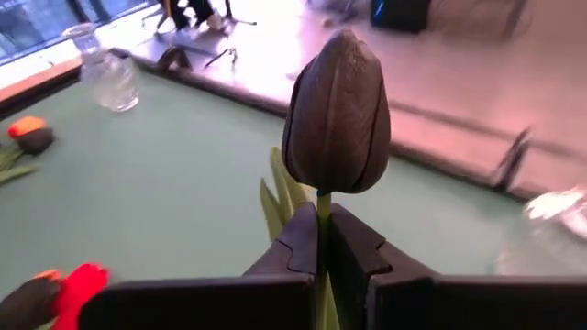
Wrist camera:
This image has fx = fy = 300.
In the real world, the longest dimension of the dark tulip at (335, 148) is about 1.8 inches.
To fit around the dark tulip at (335, 148), the fingers should spread 1.2 inches.
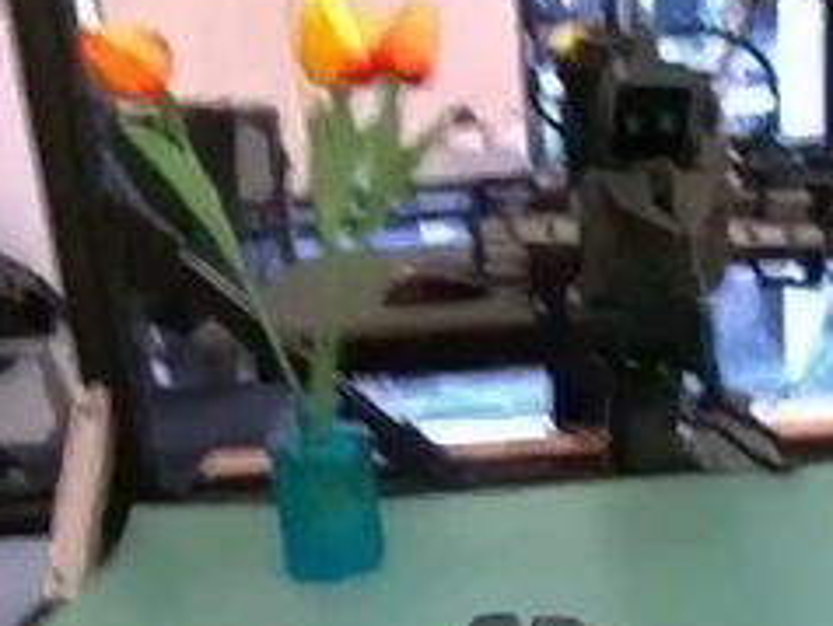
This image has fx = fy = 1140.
In the real world, the longest dimension of the blue vase is about 3.6 inches.
To fit around the blue vase, the fingers should spread 2.3 inches.
